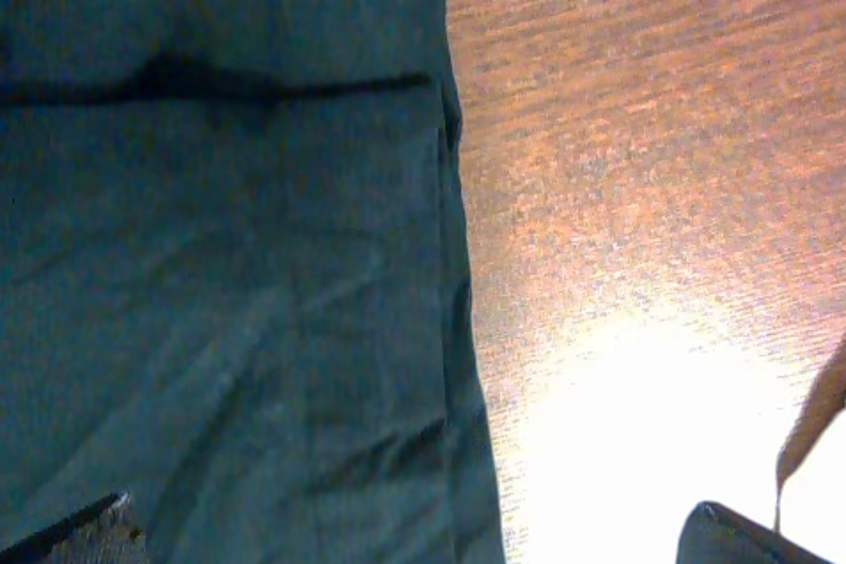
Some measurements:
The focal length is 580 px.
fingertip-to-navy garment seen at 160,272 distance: 13 cm
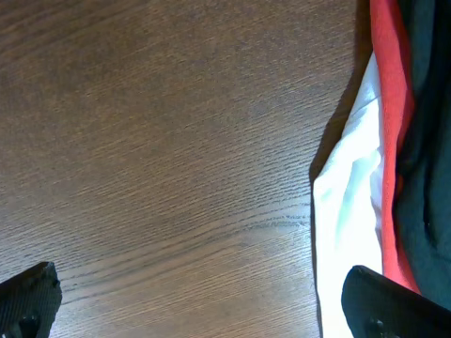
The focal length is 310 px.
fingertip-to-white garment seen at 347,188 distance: 16 cm
